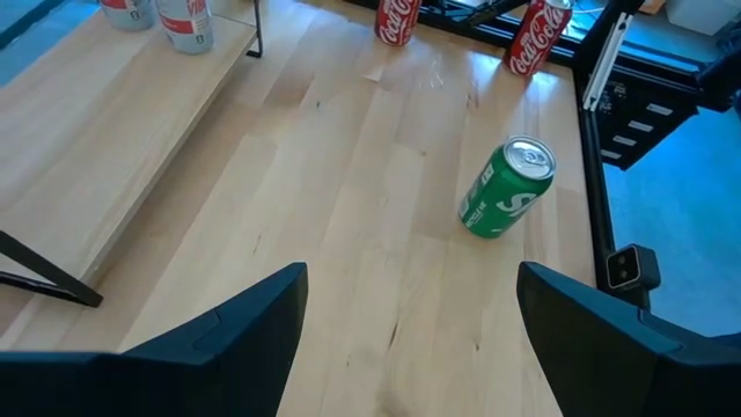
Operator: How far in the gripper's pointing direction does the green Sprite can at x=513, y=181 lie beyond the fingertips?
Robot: approximately 256 mm
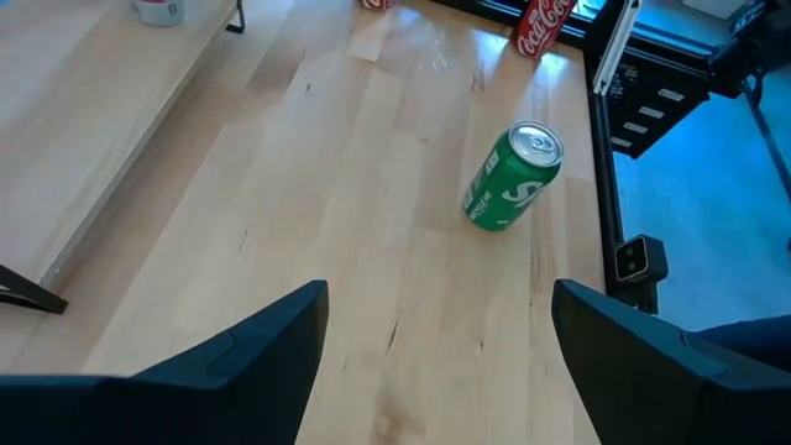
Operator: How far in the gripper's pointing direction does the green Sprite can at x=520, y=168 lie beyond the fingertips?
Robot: approximately 263 mm
